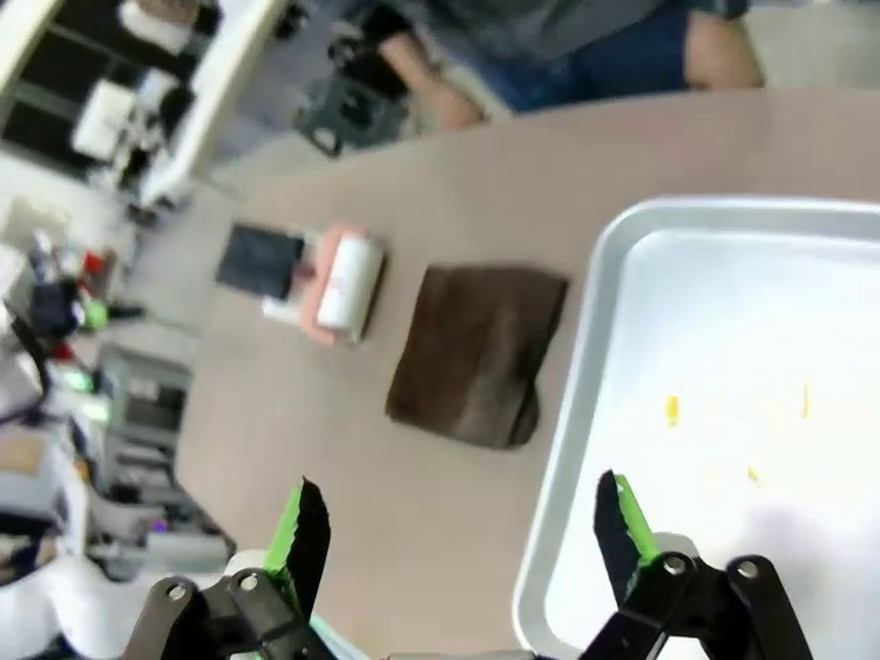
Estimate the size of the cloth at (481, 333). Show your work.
True span ≈ 15.7 cm
Opposite edges: (455, 437), (498, 267)
Span in pixels = √((498 − 455)² + (437 − 267)²) = 175 px
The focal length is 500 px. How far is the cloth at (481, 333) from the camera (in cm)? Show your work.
Depth = focal length × true span / span in pixels = 500 × 15.7 / 175 = 44.9 cm
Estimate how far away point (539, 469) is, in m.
0.386
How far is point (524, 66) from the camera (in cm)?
51.7
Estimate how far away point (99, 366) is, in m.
1.975
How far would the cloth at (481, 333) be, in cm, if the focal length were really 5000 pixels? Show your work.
Depth = focal length × true span / span in pixels = 5000 × 15.7 / 175 = 448.6 cm
